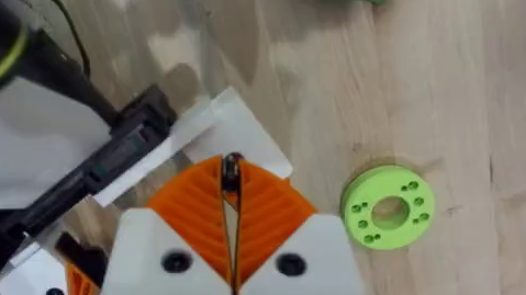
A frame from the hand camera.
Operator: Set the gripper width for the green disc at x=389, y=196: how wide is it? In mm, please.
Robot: 86 mm.
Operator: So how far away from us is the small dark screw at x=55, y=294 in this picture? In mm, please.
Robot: 234 mm.
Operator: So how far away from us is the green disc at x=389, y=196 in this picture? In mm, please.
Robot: 406 mm.
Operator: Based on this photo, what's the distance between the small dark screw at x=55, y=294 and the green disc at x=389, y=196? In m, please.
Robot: 0.320 m.
